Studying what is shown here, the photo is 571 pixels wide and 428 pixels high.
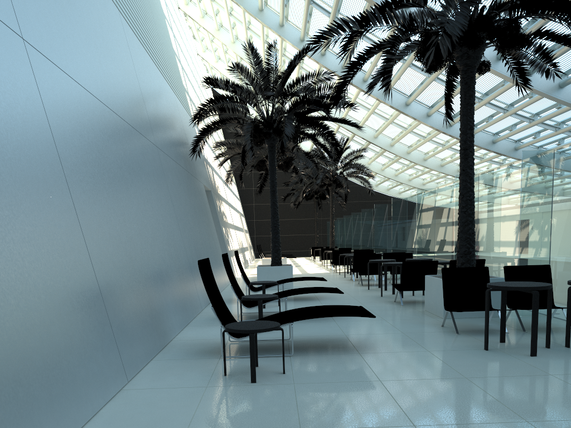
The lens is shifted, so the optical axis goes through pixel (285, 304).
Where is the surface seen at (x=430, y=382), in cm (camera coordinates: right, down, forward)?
(136, 72, 454)

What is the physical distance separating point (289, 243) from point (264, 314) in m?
29.8

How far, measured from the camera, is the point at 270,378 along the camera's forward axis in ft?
15.7

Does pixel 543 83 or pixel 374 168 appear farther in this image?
pixel 374 168

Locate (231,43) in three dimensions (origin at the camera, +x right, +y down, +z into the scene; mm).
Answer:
(-2709, -13160, 24477)

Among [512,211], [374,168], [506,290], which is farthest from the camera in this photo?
[374,168]

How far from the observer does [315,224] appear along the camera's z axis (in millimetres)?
35176

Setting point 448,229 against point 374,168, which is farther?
point 374,168

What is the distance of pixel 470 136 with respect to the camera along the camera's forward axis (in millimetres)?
8105

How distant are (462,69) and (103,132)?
229 inches

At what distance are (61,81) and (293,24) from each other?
16397mm

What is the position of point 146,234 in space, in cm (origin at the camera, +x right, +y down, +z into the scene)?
(-198, -99, 690)

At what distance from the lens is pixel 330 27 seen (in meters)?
7.79

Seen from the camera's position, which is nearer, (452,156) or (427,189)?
(427,189)

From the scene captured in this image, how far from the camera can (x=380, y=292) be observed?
12.1 meters

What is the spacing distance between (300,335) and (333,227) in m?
20.8

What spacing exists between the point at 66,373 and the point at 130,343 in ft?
5.01

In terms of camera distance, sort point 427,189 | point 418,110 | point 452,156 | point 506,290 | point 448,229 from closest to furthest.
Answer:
point 506,290
point 448,229
point 427,189
point 418,110
point 452,156

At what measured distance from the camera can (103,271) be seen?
4.89 m

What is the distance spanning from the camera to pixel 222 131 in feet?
122

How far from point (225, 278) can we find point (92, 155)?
9619 millimetres

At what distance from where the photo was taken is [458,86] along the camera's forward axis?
53.6 feet

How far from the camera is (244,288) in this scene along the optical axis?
14.2 metres
